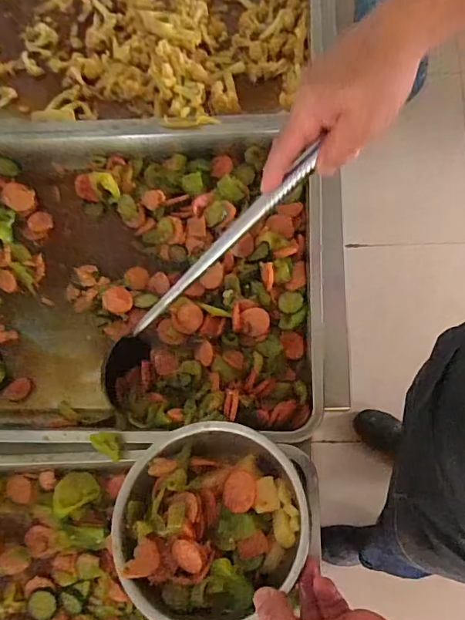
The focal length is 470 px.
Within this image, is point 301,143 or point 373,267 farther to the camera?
point 373,267

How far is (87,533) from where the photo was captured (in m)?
0.51

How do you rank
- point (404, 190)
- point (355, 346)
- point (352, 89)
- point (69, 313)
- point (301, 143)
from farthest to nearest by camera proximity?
point (355, 346) > point (404, 190) > point (69, 313) > point (301, 143) > point (352, 89)

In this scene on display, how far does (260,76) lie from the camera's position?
727mm

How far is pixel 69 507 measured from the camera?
0.52m

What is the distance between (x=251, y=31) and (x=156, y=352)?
491 mm

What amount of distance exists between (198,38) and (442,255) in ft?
3.52

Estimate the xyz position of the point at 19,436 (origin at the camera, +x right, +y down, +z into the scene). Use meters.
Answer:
(-0.235, 0.151, 0.535)

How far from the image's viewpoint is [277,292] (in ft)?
1.84

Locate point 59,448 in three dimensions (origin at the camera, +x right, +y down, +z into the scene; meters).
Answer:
(-0.198, 0.171, 0.551)

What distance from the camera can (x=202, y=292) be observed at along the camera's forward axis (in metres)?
0.60

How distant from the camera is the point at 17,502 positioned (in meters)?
0.56

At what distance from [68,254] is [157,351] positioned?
0.20 metres

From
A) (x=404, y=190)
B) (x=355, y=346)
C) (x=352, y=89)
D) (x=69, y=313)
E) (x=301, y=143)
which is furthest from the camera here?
(x=355, y=346)

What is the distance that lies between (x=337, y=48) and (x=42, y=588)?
0.61 m

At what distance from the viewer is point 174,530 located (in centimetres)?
39.2

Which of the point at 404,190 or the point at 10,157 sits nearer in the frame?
the point at 10,157

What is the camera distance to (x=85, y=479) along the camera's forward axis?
53.8 cm

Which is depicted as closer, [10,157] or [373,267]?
[10,157]

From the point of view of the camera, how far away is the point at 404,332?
1.70 meters

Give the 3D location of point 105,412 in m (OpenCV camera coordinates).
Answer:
(-0.153, 0.137, 0.584)

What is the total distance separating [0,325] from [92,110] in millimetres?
325

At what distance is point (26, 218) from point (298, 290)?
0.38 m
